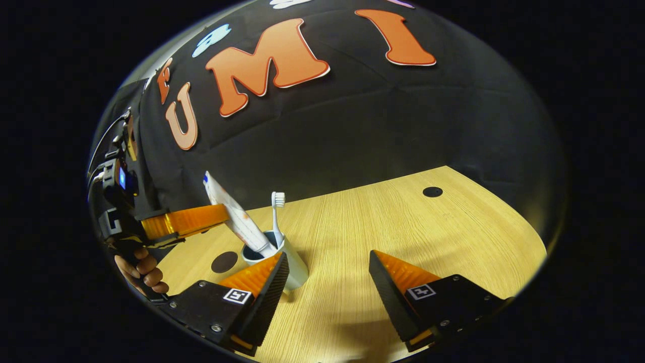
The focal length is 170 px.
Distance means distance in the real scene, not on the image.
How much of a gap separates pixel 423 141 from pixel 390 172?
6.36 inches

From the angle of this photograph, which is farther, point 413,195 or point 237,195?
point 237,195

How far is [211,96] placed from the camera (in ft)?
1.25

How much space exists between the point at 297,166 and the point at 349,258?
361mm

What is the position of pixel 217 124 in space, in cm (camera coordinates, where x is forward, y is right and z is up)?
(44.6, -37.2, 24.8)

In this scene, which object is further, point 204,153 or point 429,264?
point 204,153

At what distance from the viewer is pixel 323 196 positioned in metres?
0.56

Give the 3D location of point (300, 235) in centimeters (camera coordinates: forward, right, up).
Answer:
(39.2, -5.7, -14.2)

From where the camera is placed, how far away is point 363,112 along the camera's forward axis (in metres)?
0.39

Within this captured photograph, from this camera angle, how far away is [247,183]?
585 millimetres

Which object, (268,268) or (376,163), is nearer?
(268,268)

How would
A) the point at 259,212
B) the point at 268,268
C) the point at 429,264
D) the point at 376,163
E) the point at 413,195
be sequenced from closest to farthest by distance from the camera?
the point at 268,268 → the point at 429,264 → the point at 413,195 → the point at 376,163 → the point at 259,212

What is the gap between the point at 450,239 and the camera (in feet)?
0.70

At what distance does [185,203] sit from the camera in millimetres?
658

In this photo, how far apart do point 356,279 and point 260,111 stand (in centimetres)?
53.1

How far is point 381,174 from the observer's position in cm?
50.4

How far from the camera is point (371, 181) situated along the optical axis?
52.5 centimetres

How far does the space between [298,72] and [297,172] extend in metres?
0.36

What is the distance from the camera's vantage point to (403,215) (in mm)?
331

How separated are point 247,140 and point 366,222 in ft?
1.50

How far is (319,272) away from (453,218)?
30.1 centimetres

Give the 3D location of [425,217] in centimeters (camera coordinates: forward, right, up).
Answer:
(29.8, 22.3, -7.7)

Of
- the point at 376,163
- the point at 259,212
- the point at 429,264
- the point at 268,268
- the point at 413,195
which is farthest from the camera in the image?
the point at 259,212
